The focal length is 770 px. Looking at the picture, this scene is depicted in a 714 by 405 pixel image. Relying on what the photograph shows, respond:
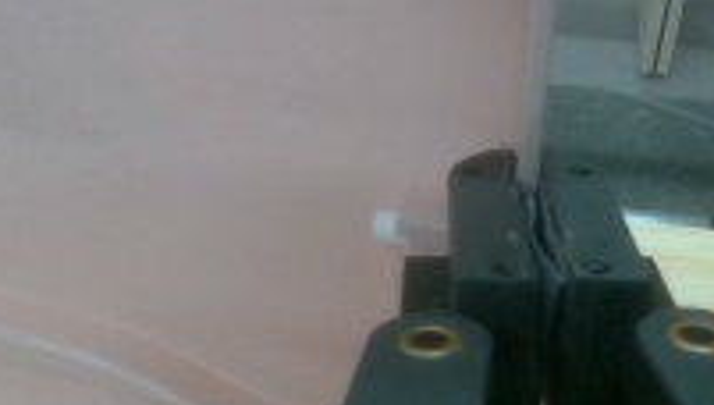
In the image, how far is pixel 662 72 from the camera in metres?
1.533

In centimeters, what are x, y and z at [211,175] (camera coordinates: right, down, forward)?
(-3.4, -0.7, 19.2)

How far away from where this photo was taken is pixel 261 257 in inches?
7.64

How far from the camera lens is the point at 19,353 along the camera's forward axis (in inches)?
8.50

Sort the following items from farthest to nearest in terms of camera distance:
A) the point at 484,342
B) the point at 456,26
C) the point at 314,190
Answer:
1. the point at 314,190
2. the point at 456,26
3. the point at 484,342

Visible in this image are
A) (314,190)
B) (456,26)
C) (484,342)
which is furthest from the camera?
(314,190)

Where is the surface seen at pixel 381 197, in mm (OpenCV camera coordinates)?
(6, -1, 174)

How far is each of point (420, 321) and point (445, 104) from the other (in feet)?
0.298

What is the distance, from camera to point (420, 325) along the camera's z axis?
75 mm

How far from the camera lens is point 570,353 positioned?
79mm

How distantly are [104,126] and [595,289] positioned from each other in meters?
0.149

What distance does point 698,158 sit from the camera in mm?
1342

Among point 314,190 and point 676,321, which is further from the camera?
point 314,190

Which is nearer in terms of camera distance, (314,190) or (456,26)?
(456,26)

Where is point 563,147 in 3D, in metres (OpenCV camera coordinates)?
(0.383, -0.102, 1.390)

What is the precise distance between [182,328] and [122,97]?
6.1 centimetres

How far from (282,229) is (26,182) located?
0.069 meters

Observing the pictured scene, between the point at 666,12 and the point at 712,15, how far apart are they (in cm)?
30.3

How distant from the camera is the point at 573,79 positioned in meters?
1.547

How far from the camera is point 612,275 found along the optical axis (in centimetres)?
7.7

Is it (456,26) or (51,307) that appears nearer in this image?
(456,26)

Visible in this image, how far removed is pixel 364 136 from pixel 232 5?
42 mm

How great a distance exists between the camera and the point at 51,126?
0.200 metres
